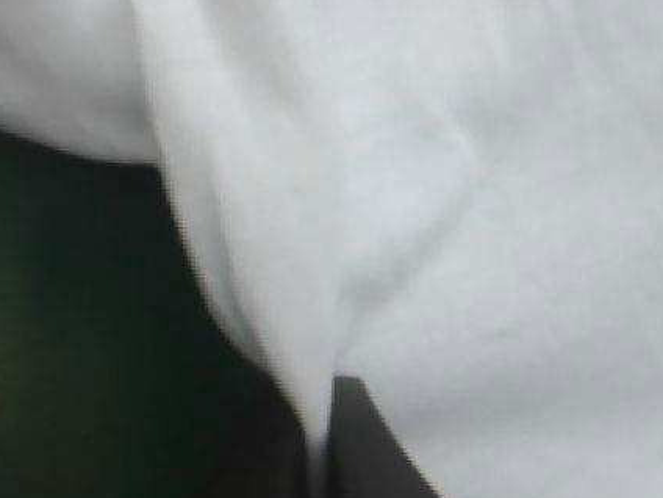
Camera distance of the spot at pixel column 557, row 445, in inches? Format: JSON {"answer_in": 5.7}
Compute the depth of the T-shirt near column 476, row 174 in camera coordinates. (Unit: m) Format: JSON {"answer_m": 0.137}
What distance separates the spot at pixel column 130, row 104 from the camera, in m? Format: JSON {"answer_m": 0.125}
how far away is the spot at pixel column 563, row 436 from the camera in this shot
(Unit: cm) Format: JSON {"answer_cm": 14.5}
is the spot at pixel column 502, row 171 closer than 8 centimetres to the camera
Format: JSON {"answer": false}
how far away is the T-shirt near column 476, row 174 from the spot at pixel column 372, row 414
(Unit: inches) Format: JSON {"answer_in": 2.1}
